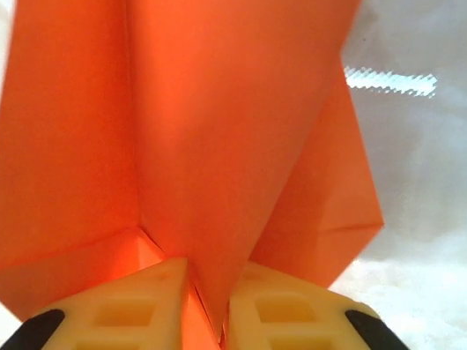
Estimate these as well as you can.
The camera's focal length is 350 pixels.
Question: How far are the pincers' tips from the orange paper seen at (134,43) (cm)? No need to be exact. Digits only.
Answer: 6

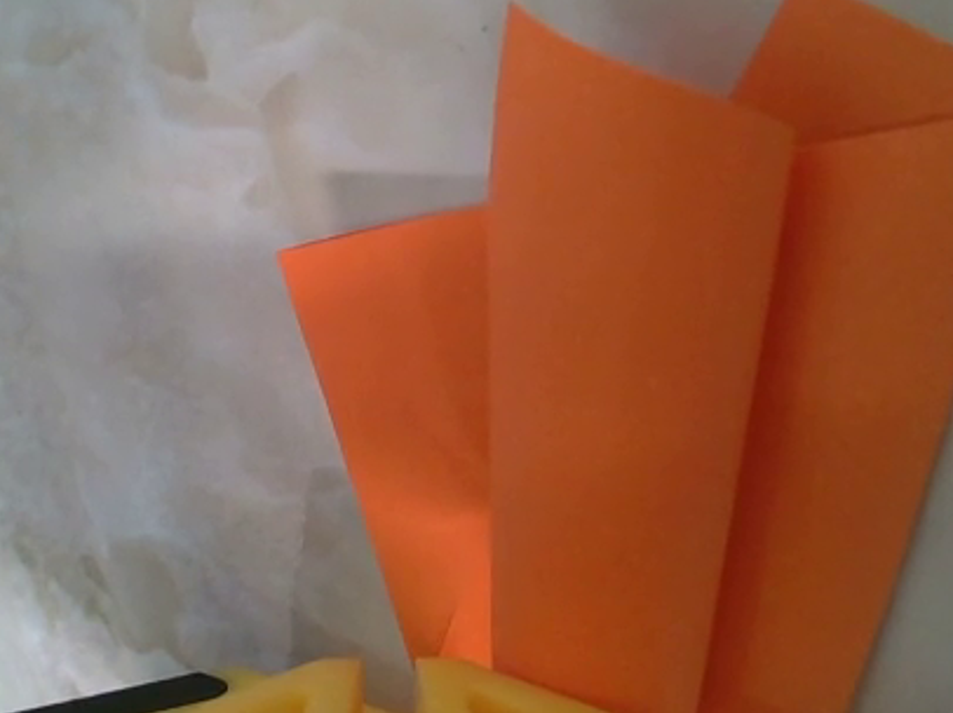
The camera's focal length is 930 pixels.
Question: How far are the pincers' tips from the orange sheet seen at (918,132) (cm)? No need to be exact. Digits only.
Answer: 7

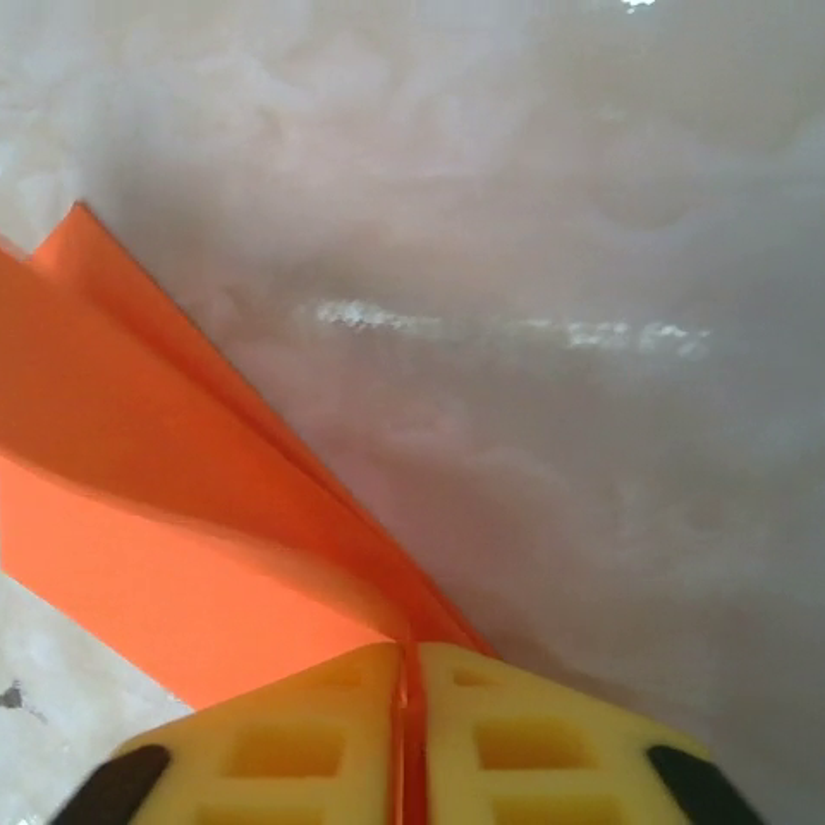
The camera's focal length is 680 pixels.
Question: How far are the pincers' tips from the orange sheet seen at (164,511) (cm)? No need to be exact. Digits only.
Answer: 4

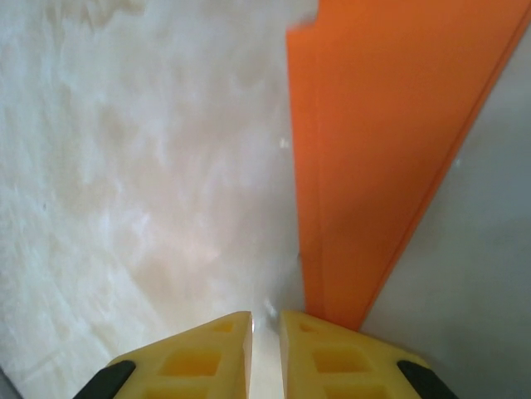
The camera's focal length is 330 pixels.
Question: How far are the pincers' tips from the orange sheet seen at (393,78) (cm)? No need to be exact. Digits only.
Answer: 7

